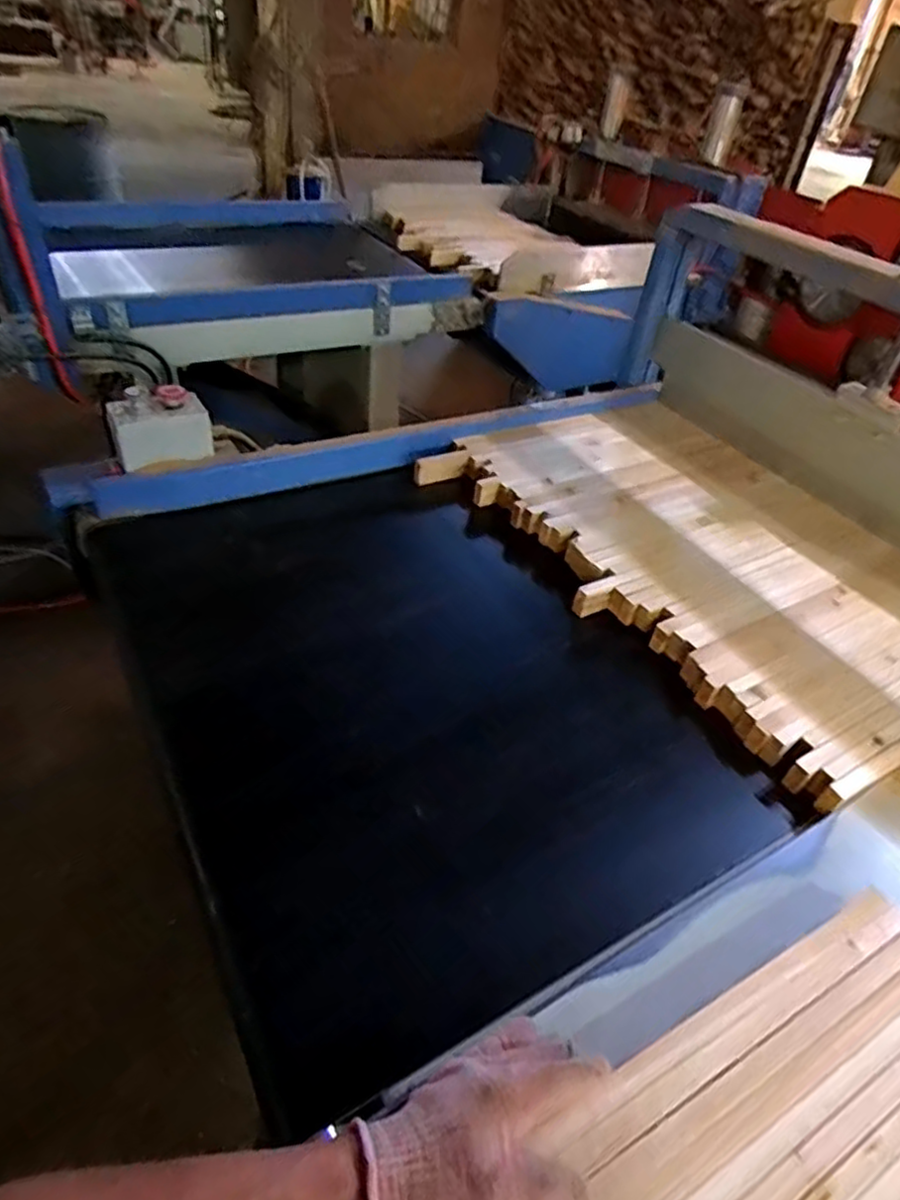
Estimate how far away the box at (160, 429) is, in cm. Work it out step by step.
Endpoints: (107, 428), (212, 428)
Physical size ≈ 14.8 cm
Size in the image = 212 − 107 = 105 px
Focal length ≈ 690 px
Distance = focal length × physical size / size in the image = 690 × 14.8 / 105 = 97.3 cm
